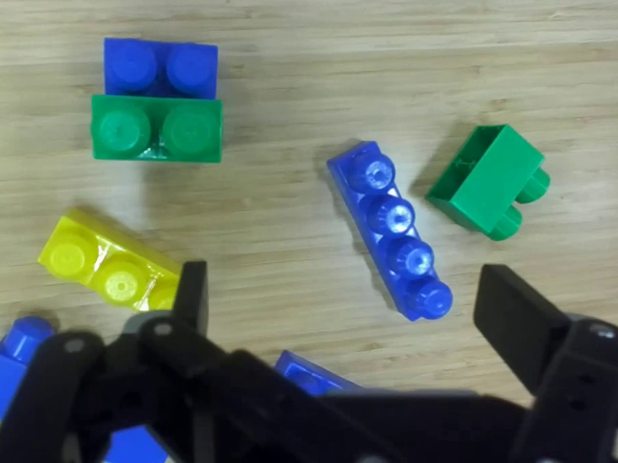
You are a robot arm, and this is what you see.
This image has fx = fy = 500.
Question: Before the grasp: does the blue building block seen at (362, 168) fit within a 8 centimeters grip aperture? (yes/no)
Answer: Yes.

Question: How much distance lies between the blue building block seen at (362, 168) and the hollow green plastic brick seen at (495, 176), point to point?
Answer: 9.9 centimeters.

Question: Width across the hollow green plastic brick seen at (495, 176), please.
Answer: 5.9 centimeters.

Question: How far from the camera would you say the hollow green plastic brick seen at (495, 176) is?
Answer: 33.4 centimeters.

